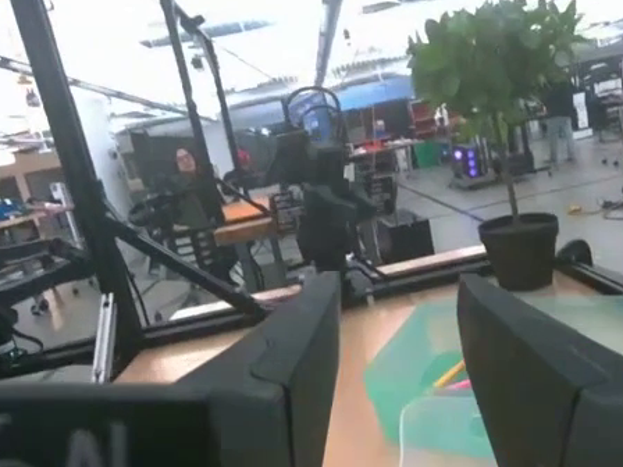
Looking through the camera, pixel column 598, row 223 is about 12.9 feet away.
From where the picture was taken, pixel column 530, row 370 is about 0.2 feet away.
Pixel column 394, row 57 sits 16.9 feet from the camera.
